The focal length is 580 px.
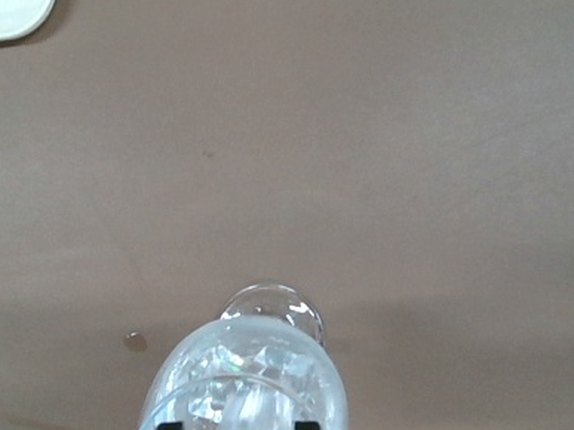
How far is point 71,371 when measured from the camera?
36.8cm

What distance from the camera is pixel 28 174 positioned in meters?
0.37

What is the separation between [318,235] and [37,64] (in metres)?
0.21

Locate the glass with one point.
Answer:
[272,318]

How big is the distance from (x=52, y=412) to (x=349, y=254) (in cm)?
22.1

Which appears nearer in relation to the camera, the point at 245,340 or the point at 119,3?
the point at 245,340

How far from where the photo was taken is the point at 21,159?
37.0 centimetres

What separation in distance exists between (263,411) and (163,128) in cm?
23.5

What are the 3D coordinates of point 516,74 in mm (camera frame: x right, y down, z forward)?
(141, -86, 359)

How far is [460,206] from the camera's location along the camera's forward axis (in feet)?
1.18

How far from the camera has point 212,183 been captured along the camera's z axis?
0.36 meters

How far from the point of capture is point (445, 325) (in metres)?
0.36

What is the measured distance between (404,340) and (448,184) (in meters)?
0.10

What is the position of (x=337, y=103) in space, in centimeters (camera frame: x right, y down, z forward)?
(3.1, -6.9, 36.3)

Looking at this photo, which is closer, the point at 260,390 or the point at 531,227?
the point at 260,390

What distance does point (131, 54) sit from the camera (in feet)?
1.21

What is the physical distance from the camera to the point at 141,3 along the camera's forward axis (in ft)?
1.21
